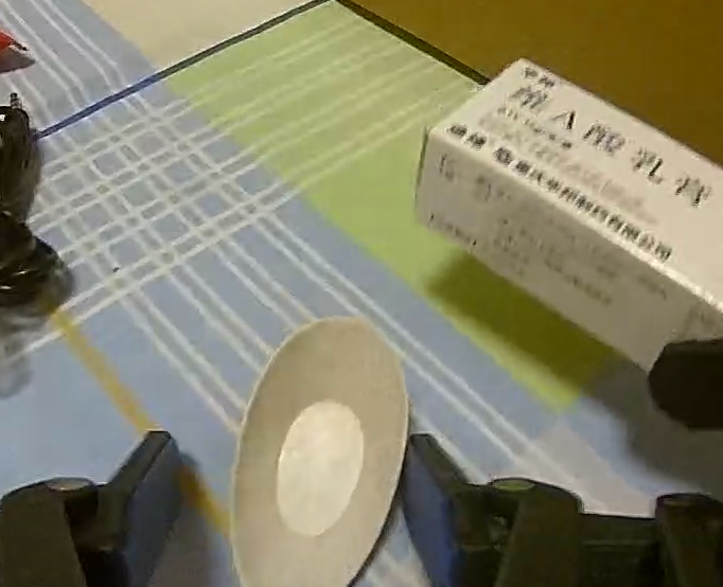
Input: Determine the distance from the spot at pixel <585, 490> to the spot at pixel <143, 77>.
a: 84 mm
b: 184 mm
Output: b
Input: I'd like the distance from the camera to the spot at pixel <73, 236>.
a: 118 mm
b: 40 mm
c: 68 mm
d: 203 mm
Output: d
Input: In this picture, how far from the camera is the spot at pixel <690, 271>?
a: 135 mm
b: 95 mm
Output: a
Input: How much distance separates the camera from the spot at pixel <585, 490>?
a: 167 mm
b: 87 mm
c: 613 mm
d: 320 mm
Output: a
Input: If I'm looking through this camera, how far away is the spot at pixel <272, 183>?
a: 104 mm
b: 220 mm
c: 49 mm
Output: b
